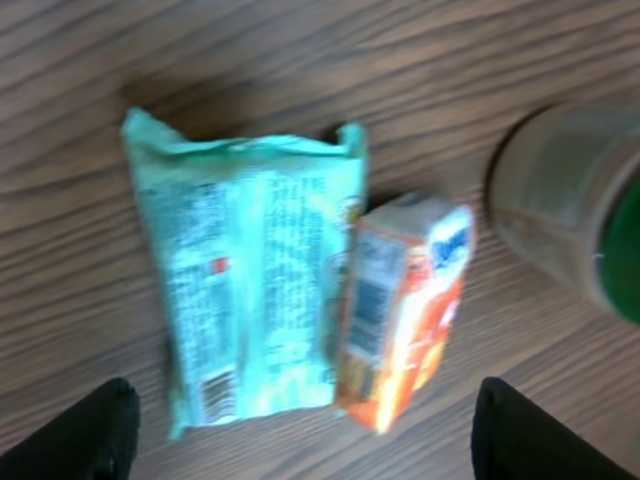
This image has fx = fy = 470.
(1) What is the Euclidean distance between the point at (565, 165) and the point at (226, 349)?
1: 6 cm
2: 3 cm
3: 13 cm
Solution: 3
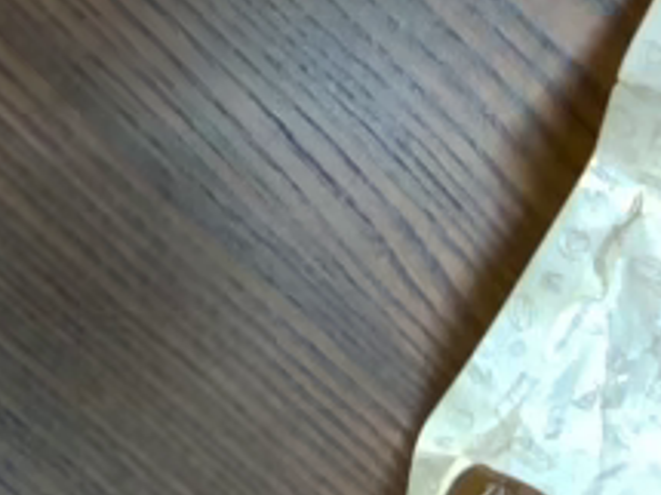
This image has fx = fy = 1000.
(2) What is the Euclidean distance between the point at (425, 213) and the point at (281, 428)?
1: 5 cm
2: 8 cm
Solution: 1
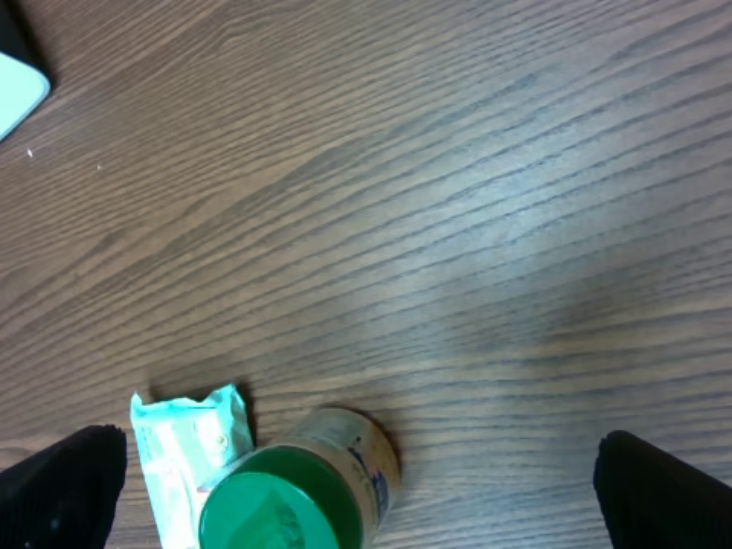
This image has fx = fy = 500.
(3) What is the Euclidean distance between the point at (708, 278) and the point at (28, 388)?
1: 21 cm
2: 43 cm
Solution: 2
